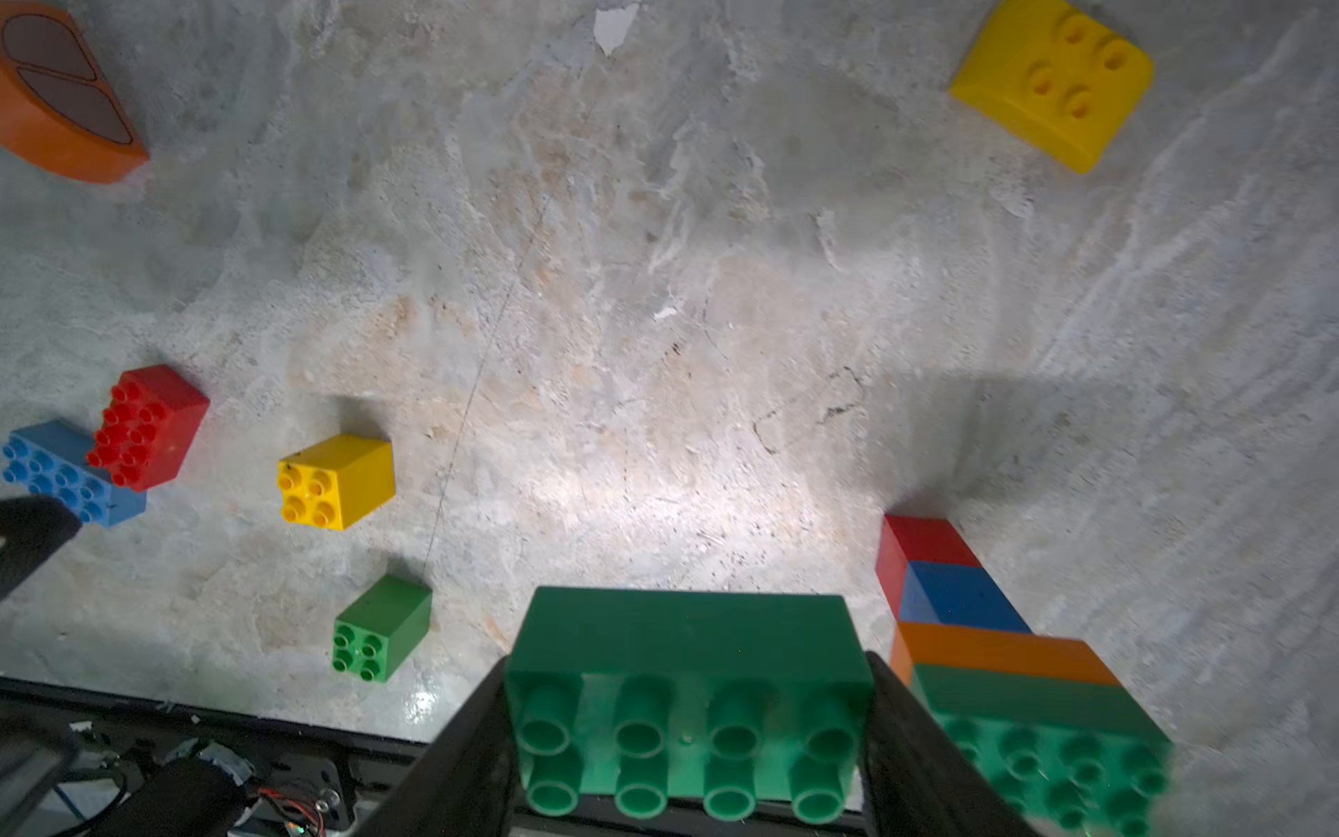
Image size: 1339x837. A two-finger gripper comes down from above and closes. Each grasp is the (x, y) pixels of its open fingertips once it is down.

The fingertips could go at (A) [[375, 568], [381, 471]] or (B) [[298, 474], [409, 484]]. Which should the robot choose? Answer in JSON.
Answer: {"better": "B", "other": "finger_hits_object"}

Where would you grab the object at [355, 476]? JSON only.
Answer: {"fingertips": [[286, 436], [417, 513]]}

